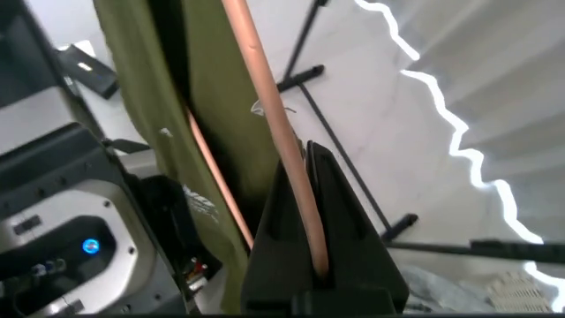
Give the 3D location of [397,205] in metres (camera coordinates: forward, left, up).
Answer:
(1.142, -0.477, -0.192)

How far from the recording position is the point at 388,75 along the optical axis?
129.5cm

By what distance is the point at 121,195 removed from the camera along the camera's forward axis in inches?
13.23

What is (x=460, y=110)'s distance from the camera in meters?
1.25

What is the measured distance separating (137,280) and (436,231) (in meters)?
1.16

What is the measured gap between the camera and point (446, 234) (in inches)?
45.24

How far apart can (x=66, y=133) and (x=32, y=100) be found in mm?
53

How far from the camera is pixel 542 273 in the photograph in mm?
1179

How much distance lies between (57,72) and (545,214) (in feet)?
5.14

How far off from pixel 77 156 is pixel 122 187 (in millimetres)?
67

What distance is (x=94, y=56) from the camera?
1.01m

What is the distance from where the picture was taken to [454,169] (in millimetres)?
1232

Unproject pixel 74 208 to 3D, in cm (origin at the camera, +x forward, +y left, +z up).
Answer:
(32.0, 23.2, -5.8)

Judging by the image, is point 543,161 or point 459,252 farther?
point 543,161

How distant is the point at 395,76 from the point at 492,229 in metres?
0.78

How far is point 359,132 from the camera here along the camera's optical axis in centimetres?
119.4

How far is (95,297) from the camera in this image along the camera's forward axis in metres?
0.30

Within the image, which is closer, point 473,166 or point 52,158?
point 52,158

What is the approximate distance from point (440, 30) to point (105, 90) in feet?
4.31

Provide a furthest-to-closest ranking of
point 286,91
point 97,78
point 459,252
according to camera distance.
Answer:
1. point 286,91
2. point 97,78
3. point 459,252

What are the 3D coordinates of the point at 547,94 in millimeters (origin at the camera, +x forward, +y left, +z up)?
(942, -903, 213)

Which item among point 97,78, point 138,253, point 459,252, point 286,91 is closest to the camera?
point 138,253

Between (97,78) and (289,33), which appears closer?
(97,78)
